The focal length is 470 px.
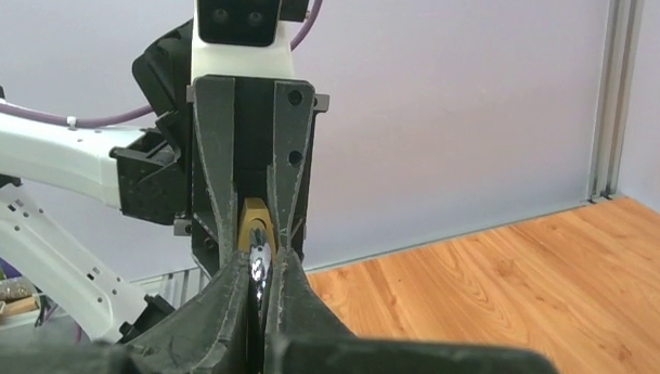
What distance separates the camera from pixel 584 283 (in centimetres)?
66.2

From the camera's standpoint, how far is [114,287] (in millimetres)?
468

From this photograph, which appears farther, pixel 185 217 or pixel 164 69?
pixel 164 69

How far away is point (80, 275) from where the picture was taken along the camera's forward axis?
44.6 cm

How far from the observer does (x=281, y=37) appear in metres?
0.260

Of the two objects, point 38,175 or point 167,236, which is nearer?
point 38,175

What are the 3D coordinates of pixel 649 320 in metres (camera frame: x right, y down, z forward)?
(0.378, 0.160, 0.591)

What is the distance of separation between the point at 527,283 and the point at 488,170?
244 mm

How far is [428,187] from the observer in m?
0.846

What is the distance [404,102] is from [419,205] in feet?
0.631

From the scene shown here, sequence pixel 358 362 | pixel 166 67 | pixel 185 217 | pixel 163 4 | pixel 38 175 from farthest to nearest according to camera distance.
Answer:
1. pixel 163 4
2. pixel 38 175
3. pixel 166 67
4. pixel 185 217
5. pixel 358 362

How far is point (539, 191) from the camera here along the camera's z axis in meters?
0.896

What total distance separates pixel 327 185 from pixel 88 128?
47.0 cm

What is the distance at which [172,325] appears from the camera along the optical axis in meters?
0.083

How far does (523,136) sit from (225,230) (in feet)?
2.447

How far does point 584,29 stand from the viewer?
79.0 cm

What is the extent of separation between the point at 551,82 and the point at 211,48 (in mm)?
711

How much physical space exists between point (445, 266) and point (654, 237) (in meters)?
0.299

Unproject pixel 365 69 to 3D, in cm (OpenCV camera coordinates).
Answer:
(5.3, -18.1, 74.2)

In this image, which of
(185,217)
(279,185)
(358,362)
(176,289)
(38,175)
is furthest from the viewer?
(176,289)

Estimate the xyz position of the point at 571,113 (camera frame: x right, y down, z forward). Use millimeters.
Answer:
(407, -124, 845)

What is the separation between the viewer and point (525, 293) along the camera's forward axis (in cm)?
65.9

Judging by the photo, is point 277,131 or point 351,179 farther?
point 351,179
